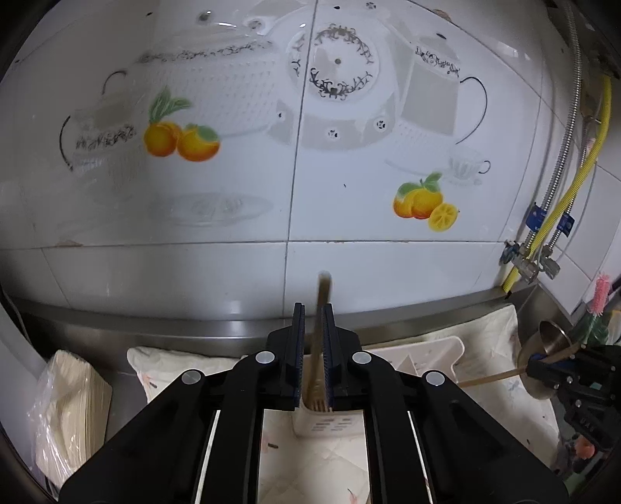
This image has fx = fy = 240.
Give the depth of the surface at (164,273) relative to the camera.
21.3 cm

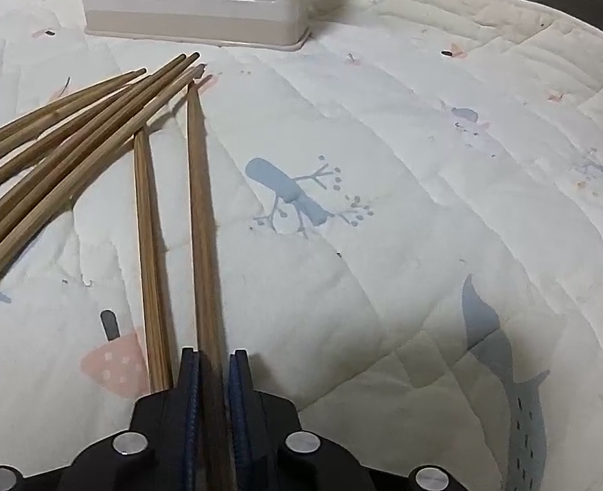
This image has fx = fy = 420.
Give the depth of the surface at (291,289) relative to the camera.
14.9 cm

